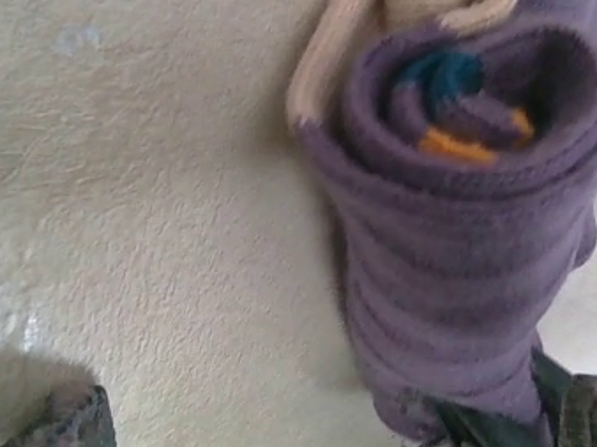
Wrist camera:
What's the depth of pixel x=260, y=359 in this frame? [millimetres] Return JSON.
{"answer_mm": 125}

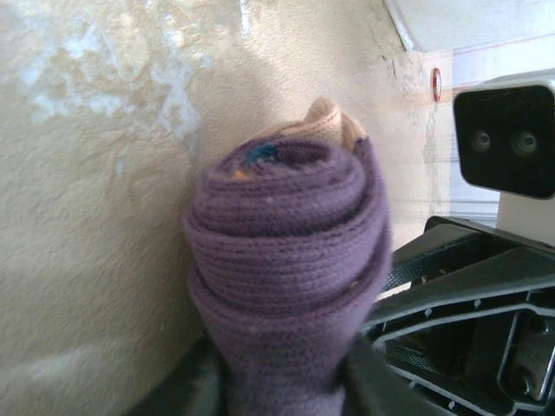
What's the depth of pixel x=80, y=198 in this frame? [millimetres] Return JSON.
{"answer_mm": 66}

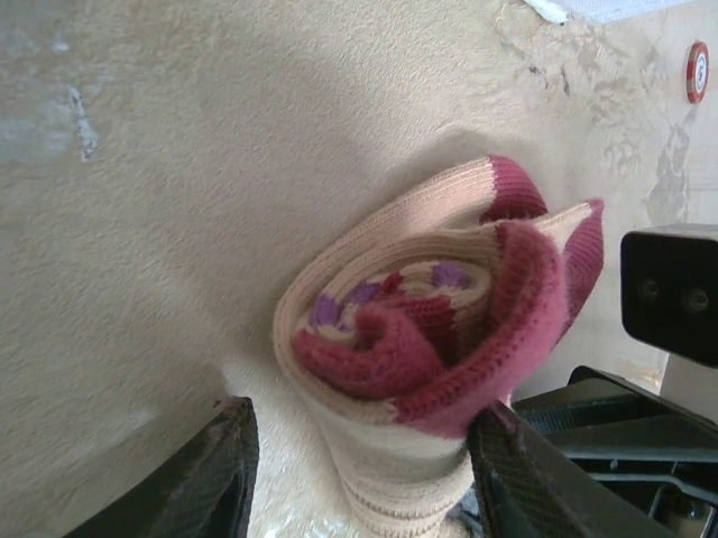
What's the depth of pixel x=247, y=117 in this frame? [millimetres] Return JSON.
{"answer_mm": 95}

